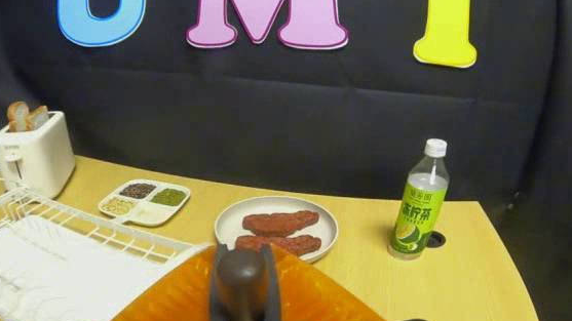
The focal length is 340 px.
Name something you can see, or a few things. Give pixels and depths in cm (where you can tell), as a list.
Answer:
- green-labelled bottle [421,202]: 43.0 cm
- orange basket [316,308]: 9.2 cm
- round white dish [323,231]: 53.0 cm
- white toaster [35,151]: 50.0 cm
- white wire dish rack [38,246]
- small divided tray [145,202]: 57.6 cm

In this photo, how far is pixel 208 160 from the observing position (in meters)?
0.769

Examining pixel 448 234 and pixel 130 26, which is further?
pixel 130 26

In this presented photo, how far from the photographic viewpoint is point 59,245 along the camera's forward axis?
1.404 ft

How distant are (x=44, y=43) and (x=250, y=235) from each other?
0.766 meters

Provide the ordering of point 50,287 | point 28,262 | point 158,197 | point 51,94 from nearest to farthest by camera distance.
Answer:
point 50,287 < point 28,262 < point 158,197 < point 51,94

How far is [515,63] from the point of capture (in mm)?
635

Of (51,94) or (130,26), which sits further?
(51,94)

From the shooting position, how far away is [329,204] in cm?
63.6

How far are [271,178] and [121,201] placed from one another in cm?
34.1

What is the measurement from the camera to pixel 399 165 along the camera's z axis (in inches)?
29.31

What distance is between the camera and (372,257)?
484mm

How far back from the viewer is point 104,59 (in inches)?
26.80

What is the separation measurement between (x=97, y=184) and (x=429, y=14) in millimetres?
827

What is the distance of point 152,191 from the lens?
621 millimetres

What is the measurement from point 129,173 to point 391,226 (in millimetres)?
561

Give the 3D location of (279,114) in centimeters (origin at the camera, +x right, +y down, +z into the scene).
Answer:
(-1.2, -11.2, 71.0)

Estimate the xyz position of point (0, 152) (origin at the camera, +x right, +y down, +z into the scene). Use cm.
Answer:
(-53.0, 0.8, 46.6)
